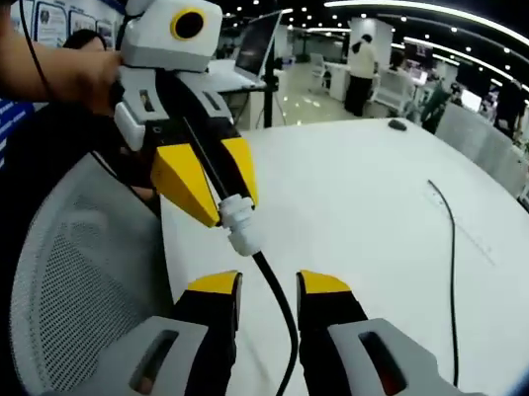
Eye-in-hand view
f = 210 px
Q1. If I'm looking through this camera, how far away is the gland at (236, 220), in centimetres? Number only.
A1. 10

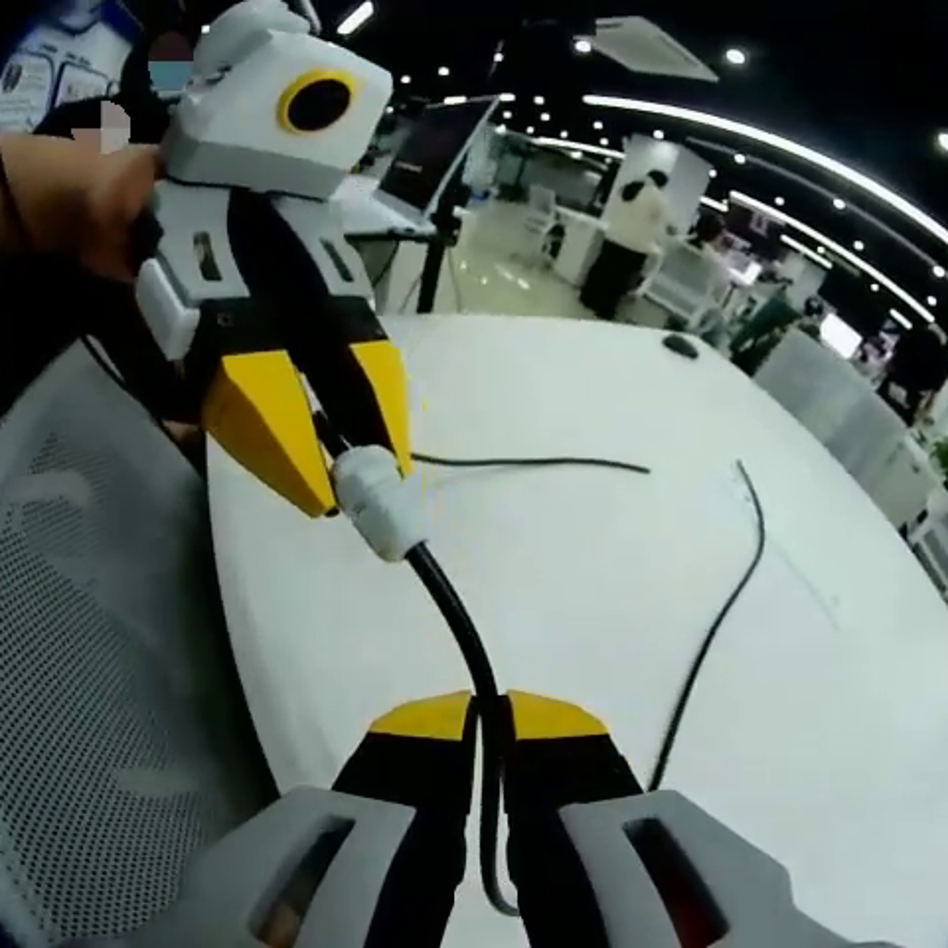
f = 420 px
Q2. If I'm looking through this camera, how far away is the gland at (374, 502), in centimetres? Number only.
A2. 11

